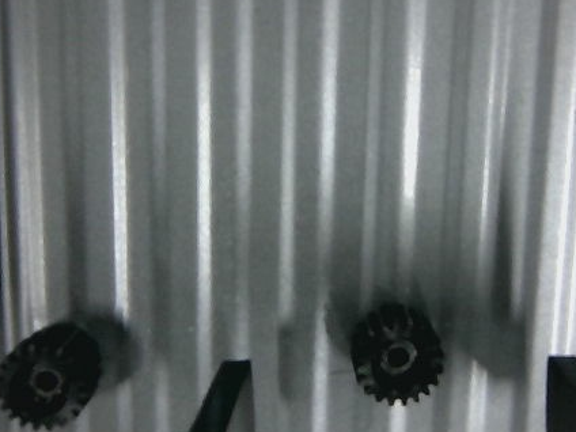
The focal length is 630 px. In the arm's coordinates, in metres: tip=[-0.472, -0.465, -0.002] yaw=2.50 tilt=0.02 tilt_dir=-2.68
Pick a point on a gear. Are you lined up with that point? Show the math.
Gear: pixel (397, 355)
Where the gripper would land: (398, 389)
Gap right in the image: about -0.001 m
Gap up in the image: about 0.011 m
Image right, in the arm's axes = (cos(yaw), sin(yaw)) = (cos(2.50), sin(2.50)) = (-0.801, 0.598)
Image up, in the arm's axes = (-sin(yaw), cos(yaw)) = (-0.598, -0.801)
Move = gap right * image right + gap up * image up = -0.001 * (-0.801, 0.598) + 0.011 * (-0.598, -0.801) = (-0.006, -0.009) m
Goal = tip + move = (-0.472, -0.465) + (-0.006, -0.009) = (-0.478, -0.474) m
Distance to move = sqrt((-0.006)^2 + (-0.009)^2) = 0.011 m
Lined up (within 0.02 m)? 0.011 < 0.02, so yes
